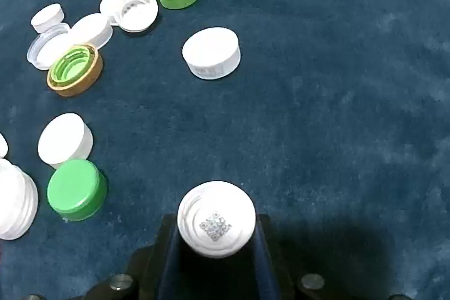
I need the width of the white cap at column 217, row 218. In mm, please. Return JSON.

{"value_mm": 29}

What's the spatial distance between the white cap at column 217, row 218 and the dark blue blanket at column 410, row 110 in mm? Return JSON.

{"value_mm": 104}

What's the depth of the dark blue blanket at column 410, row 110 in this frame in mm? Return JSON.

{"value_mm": 121}

